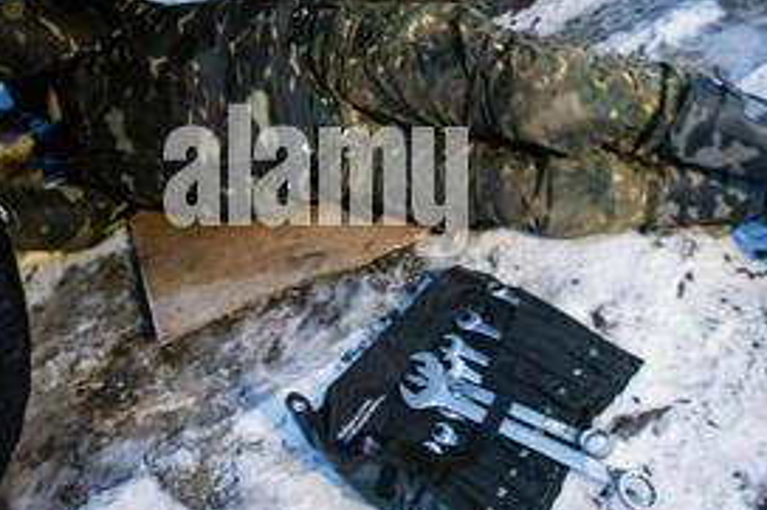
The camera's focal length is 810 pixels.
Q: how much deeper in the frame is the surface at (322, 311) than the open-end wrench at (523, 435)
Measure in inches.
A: ~7.2 inches
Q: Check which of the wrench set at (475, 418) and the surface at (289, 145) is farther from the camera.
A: The surface at (289, 145)
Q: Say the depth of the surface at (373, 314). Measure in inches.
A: ~37.1 inches
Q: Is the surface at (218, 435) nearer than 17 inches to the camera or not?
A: No
